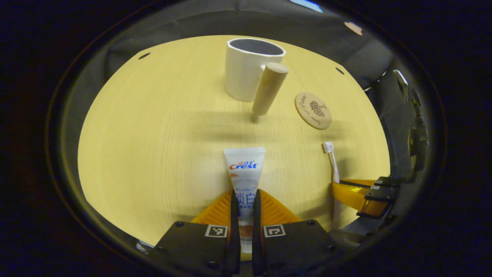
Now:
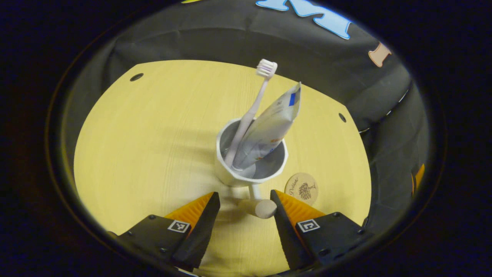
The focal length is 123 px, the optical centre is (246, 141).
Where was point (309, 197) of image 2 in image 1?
[323, 115]
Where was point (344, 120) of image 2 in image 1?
[342, 73]
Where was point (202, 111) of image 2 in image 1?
[210, 58]
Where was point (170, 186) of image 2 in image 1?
[182, 105]
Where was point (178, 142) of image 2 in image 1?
[192, 76]
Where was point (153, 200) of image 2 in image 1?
[162, 122]
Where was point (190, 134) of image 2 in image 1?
[202, 70]
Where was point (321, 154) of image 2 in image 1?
[324, 89]
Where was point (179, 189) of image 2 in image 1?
[192, 105]
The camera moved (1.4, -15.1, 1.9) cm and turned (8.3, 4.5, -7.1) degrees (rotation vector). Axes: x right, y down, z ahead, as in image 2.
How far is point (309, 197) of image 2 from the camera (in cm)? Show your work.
Same point in image 1: (323, 115)
Lens distortion: too large to triangulate
Depth by eye ≈ 23.5 cm
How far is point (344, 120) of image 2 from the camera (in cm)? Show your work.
Same point in image 1: (342, 73)
Lens distortion: too large to triangulate
Depth by eye ≈ 46.4 cm
